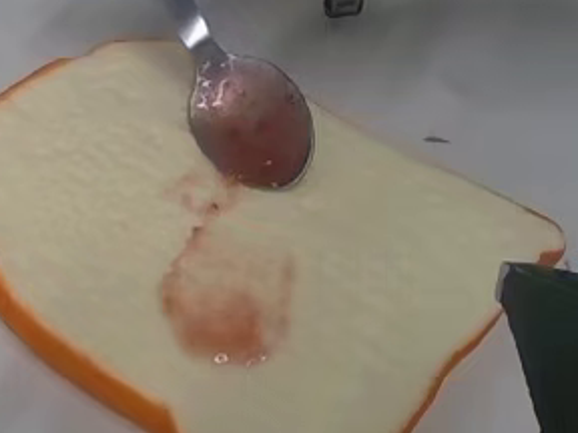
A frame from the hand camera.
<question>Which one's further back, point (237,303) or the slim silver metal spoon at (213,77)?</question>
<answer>the slim silver metal spoon at (213,77)</answer>
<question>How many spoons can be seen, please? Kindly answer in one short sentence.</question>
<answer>There is one spoon in view.</answer>
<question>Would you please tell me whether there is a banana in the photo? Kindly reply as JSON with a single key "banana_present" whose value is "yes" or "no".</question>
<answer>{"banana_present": "no"}</answer>
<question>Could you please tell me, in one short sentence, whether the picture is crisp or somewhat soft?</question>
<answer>The picture is somewhat soft, with little fine detail.</answer>
